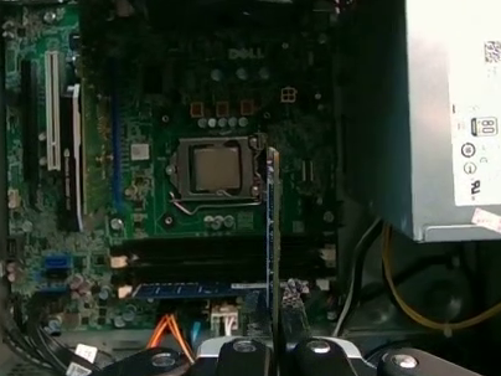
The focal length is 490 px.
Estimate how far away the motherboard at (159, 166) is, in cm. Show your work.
True span ≈ 24.3 cm
Edges: (8, 168), (336, 165)
Apparent span = sqrt((336 - 8)^2 + (168 - 165)^2) = 328 px
Depth = focal length * true span / apparent span = 490 * 24.3 / 328 = 36.3 cm
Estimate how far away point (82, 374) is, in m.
0.29
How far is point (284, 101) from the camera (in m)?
0.36
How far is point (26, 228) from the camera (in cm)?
36.0
